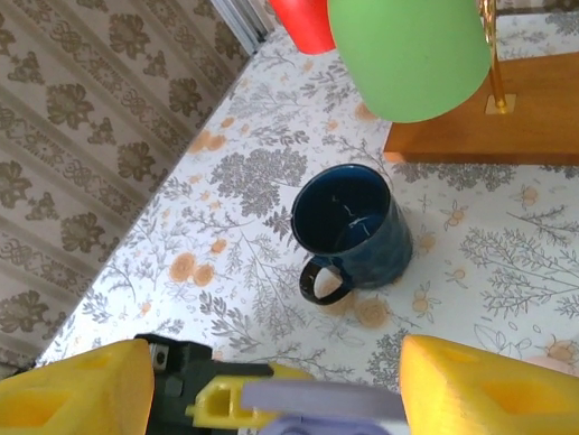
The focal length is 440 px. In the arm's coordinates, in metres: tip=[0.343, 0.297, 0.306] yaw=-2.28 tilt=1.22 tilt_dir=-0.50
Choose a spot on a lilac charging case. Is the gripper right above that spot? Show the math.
Lilac charging case: at (348, 410)
Spot straight below the gripper: (373, 422)
Gap right in the image ≈ -0.007 m
Gap up in the image ≈ 0.004 m
Image right, in the arm's axes = (cos(yaw), sin(yaw)) = (cos(-2.28), sin(-2.28)) = (-0.651, -0.759)
Image up, in the arm's axes = (-sin(yaw), cos(yaw)) = (0.759, -0.651)
Move = gap right · image right + gap up · image up = -0.007 · (-0.651, -0.759) + 0.004 · (0.759, -0.651) = (0.008, 0.003) m
New position = tip + move = (0.343, 0.297) + (0.008, 0.003) = (0.351, 0.300) m
Length of the move = √(0.008² + 0.003²) = 0.009 m
Lined up (within 0.02 m)? 0.009 < 0.02, so yes
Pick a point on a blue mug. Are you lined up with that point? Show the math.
Blue mug: at (348, 221)
Spot straight below the gripper: (373, 422)
Gap right in the image ≈ -0.058 m
Gap up in the image ≈ 0.233 m
Image right, in the arm's axes = (cos(yaw), sin(yaw)) = (cos(-2.28), sin(-2.28)) = (-0.651, -0.759)
Image up, in the arm's axes = (-sin(yaw), cos(yaw)) = (0.759, -0.651)
Move = gap right · image right + gap up · image up = -0.058 · (-0.651, -0.759) + 0.233 · (0.759, -0.651) = (0.215, -0.108) m
New position = tip + move = (0.343, 0.297) + (0.215, -0.108) = (0.558, 0.189) m
Length of the move = √(0.215² + (-0.108)²) = 0.241 m
Lined up (within 0.02 m)? 0.241 ≥ 0.02, so no
